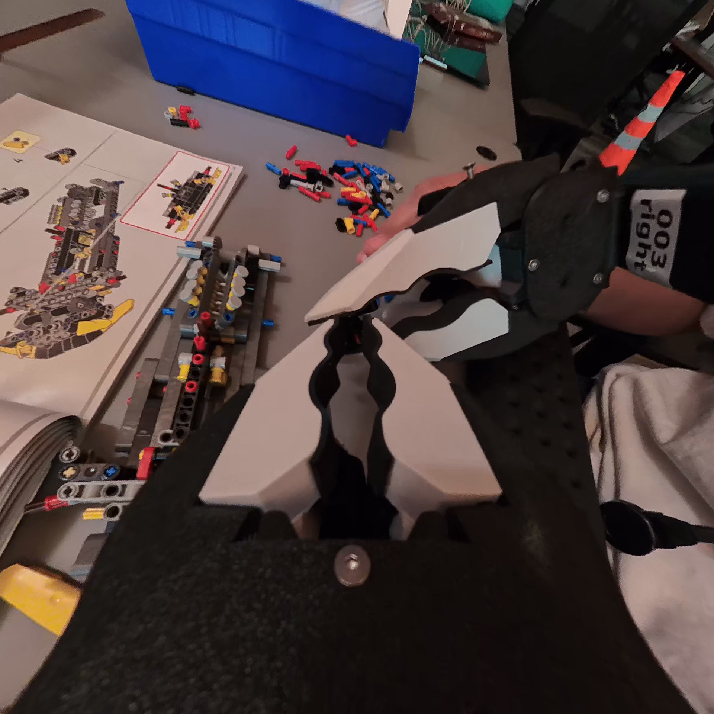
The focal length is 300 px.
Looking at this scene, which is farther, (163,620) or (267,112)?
(267,112)

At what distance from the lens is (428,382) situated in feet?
0.318

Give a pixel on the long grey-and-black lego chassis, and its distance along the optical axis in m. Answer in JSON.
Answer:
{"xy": [200, 347], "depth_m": 0.164}

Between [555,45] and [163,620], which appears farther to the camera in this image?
[555,45]

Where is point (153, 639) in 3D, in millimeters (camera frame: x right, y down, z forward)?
(-29, 40, 42)

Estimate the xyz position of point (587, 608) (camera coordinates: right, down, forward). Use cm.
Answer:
(3.7, 4.1, 4.8)

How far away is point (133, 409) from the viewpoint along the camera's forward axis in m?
0.166

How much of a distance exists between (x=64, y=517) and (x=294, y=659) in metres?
0.173

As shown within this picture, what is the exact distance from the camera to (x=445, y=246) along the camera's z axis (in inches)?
5.45

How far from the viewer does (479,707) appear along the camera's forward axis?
37 millimetres

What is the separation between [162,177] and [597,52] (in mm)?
1186

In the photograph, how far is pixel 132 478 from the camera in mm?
144

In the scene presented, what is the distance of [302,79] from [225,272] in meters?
0.264

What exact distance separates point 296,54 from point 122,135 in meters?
0.186

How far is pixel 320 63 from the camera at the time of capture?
12.07 inches

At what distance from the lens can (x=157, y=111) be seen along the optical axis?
12.00 inches

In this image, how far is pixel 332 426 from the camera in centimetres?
19.7

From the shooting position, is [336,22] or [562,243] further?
[336,22]
